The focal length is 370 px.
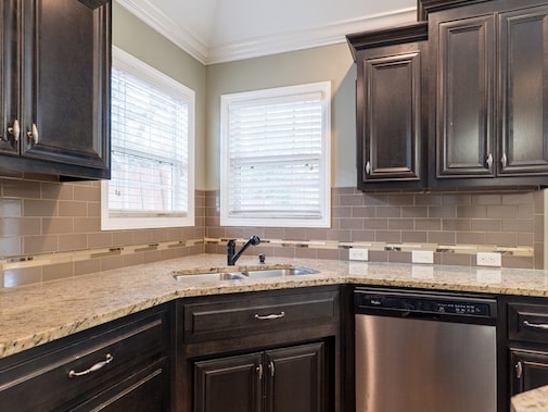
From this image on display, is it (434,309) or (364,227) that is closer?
(434,309)

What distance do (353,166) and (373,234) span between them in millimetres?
516

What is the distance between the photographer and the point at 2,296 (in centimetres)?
155

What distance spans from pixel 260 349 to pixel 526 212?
6.15ft

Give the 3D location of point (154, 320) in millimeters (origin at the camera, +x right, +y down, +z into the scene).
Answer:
(-509, 487, 1568)

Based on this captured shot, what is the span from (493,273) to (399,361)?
81cm

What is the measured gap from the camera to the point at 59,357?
115 centimetres

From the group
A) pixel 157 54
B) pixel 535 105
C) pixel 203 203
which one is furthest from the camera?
pixel 203 203

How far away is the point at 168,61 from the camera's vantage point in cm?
275

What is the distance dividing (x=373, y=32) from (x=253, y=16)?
3.35 feet

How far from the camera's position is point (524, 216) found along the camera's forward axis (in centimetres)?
235

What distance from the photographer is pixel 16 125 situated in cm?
137

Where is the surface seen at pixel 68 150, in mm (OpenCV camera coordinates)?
(-877, -236, 1590)

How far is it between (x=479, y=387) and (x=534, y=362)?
274 millimetres

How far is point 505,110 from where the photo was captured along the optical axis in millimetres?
2072

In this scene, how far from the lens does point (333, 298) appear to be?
2.01 metres

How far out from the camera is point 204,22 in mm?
2926

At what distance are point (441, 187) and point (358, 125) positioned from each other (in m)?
0.64

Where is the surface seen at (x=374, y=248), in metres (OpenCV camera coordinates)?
(0.73, 0.31, 2.66)

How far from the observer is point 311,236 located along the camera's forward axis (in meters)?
2.83

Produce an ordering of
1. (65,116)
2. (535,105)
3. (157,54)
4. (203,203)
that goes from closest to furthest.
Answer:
(65,116), (535,105), (157,54), (203,203)

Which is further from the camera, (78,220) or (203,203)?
(203,203)

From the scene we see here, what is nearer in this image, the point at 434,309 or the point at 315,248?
the point at 434,309
